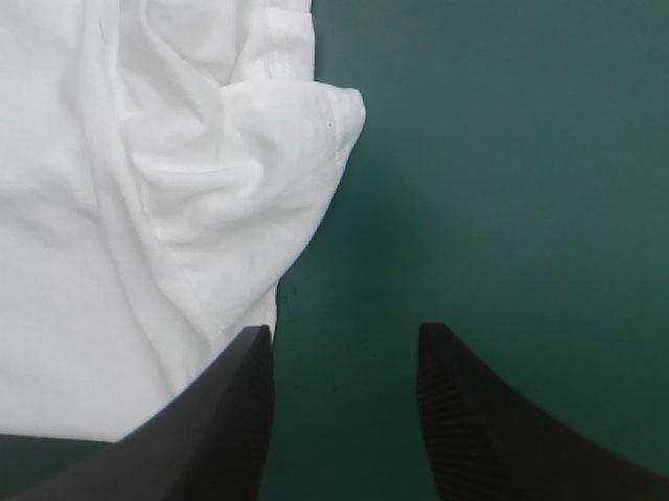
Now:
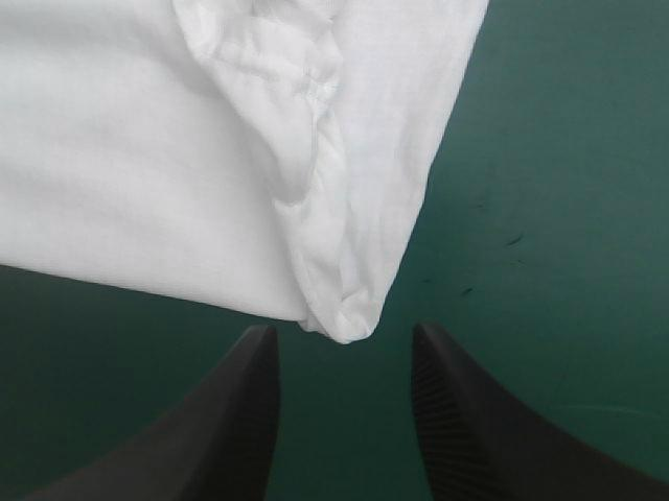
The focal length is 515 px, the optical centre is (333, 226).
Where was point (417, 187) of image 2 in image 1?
[268, 306]
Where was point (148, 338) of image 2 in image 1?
[46, 475]
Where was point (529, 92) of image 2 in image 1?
[352, 211]
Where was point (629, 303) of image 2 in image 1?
hidden
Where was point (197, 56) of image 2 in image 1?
[49, 218]
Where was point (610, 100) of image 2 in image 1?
[421, 210]
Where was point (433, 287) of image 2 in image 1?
[301, 390]
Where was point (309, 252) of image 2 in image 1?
[179, 379]
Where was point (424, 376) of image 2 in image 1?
on the gripper
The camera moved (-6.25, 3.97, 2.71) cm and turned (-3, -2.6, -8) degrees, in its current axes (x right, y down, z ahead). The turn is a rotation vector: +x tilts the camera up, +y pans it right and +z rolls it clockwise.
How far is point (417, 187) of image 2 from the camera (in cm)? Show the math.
In image 1: (268, 306)
Lens distortion: small
With the camera's turn undone = (268, 306) rotated by (3, 2.6, 8) degrees = (283, 270)
Parallax in x = 283 - 417 = -134 px
Pixels from centre = 283 - 333 = -50 px
Depth = (focal length * move right - pixels from centre * move ahead) / parallax = (515 * (-6.25) - (-50) * 2.71) / (-134) = (-3218.75 - (-135.5)) / (-134) = -3083.25 / (-134) = 23.0 cm
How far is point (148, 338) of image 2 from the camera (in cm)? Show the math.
In image 1: (46, 475)
Lens distortion: small
With the camera's turn undone = (46, 475) rotated by (3, 2.6, 8) degrees = (53, 399)
Parallax in x = 53 - 148 = -95 px
Pixels from centre = 53 - 333 = -280 px
Depth = (focal length * move right - pixels from centre * move ahead) / parallax = (515 * (-6.25) - (-280) * 2.71) / (-95) = (-3218.75 - (-758.8)) / (-95) = -2459.95 / (-95) = 25.9 cm
